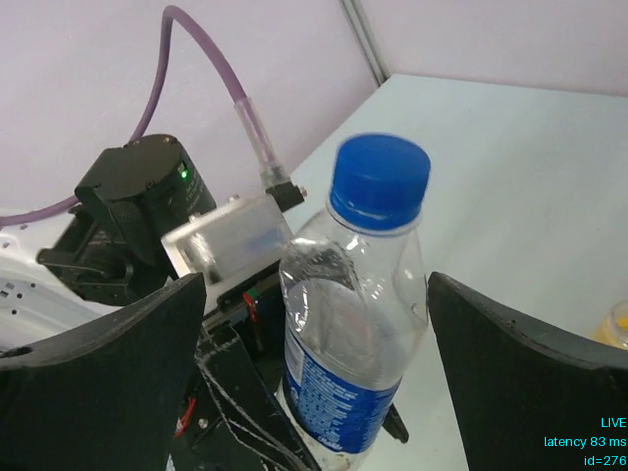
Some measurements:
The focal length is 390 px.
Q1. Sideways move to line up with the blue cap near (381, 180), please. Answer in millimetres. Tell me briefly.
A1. Close to 19 millimeters to the right.

